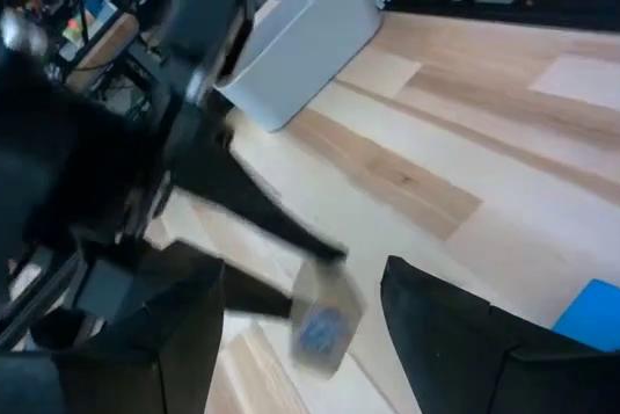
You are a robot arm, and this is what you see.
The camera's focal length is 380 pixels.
How far does the blue-topped block @ (596,320) sit to either side of the jaws? 0.139m to the right, approximately.
For the blue-topped block @ (596,320), give the up-or-down offset from the gripper's boresight in the wrist image. Approximately 0.048m down.
Robot, how far forward along the gripper's axis is the blue-topped block @ (596,320) from your fingertips? 0.045m or so.
